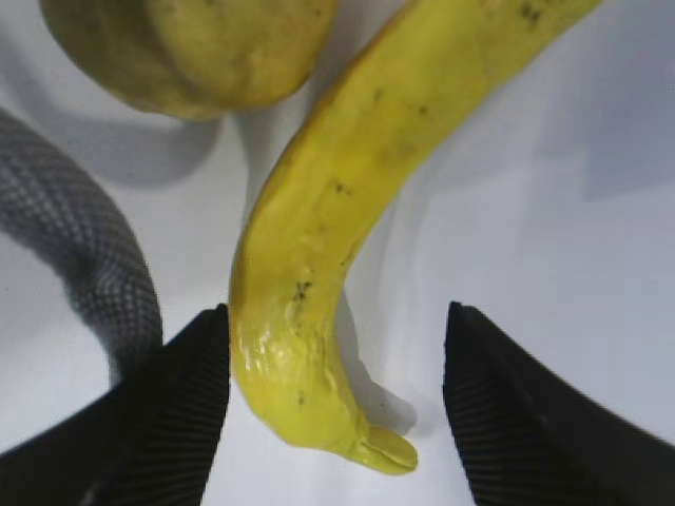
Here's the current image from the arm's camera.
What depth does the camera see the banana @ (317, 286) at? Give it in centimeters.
approximately 15 centimeters

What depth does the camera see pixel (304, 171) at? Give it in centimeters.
approximately 14 centimeters

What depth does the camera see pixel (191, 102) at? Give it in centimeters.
approximately 13 centimeters

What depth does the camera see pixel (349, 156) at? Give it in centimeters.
approximately 14 centimeters

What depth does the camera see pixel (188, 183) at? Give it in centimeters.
approximately 18 centimeters

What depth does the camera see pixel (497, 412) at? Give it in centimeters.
approximately 9 centimeters

